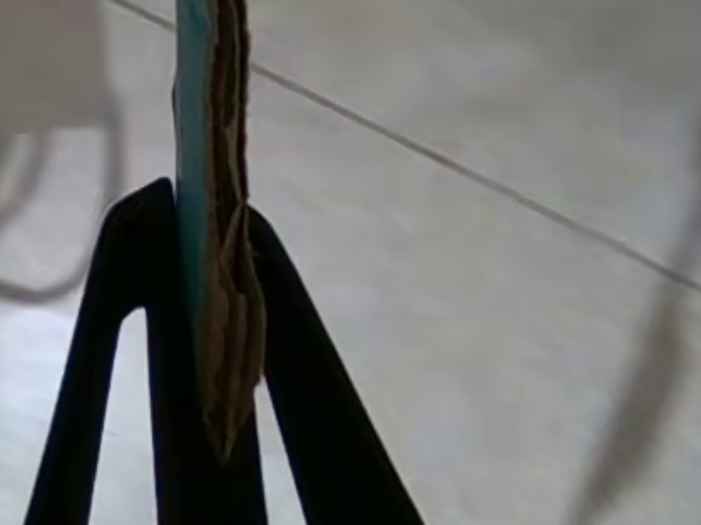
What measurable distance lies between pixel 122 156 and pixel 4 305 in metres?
0.08

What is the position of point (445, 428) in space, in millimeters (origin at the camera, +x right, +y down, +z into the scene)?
(39, 75, 519)

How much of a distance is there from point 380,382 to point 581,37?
17.5 centimetres

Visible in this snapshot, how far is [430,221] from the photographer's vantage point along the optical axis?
1.651 ft

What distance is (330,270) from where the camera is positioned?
0.49 metres

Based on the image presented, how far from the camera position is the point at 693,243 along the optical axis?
1.794 feet

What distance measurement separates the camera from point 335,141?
484mm

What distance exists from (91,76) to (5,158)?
0.05m

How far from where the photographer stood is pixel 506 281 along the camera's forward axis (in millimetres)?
519

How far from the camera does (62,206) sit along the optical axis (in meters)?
0.45

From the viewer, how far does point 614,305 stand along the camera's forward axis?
21.18 inches

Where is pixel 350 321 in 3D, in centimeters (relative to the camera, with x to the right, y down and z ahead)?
(-0.3, 2.6, 49.5)

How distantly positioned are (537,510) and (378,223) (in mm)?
158

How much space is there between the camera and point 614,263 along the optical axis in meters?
0.54

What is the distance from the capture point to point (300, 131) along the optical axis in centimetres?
47.8

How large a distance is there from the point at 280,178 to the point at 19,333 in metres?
0.13

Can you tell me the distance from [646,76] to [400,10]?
0.387 ft

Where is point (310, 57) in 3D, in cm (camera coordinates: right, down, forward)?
(-2.0, -8.8, 47.6)
